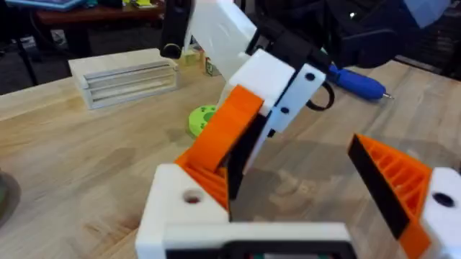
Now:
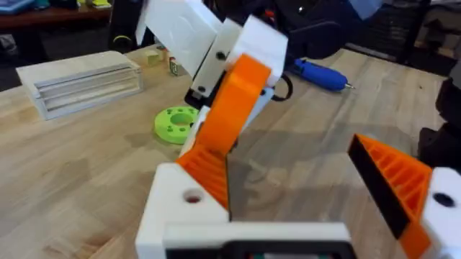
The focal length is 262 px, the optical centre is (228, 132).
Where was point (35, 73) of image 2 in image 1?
[85, 65]
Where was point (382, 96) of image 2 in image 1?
[423, 109]
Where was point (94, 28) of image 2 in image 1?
[134, 26]
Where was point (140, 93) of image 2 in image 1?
[176, 90]
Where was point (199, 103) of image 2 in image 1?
hidden
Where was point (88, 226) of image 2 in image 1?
[123, 210]
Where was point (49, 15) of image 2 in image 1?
[96, 13]
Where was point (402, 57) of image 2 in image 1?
[448, 70]
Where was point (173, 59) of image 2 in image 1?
[208, 59]
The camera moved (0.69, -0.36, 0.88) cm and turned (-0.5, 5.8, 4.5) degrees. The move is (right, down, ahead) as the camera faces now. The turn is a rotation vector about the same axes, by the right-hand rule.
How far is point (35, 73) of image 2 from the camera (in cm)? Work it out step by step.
Match in image 1: (85, 65)
Lens distortion: small
Without the rotation = (85, 65) rotated by (0.5, -5.8, -4.5) degrees = (43, 71)
Shift in x = 43 - 35 = 8 px, too small to triangulate
Depth ≈ 45.8 cm
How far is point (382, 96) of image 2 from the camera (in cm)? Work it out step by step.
Match in image 1: (423, 109)
Lens distortion: small
Without the rotation = (423, 109) rotated by (0.5, -5.8, -4.5) degrees = (382, 95)
Shift in y = 95 - 96 = -1 px, too small to triangulate
Depth ≈ 63.9 cm
